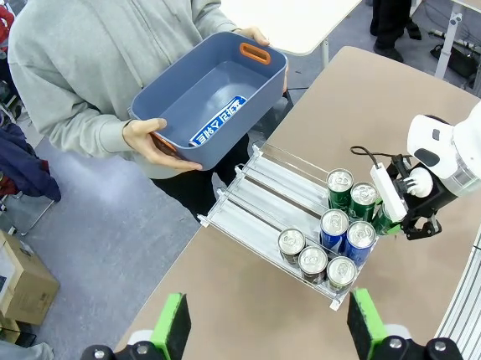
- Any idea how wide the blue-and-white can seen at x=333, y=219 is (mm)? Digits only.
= 46
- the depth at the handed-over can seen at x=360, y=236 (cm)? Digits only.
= 50.9
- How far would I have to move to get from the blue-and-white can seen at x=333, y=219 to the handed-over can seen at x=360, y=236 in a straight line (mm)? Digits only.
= 57
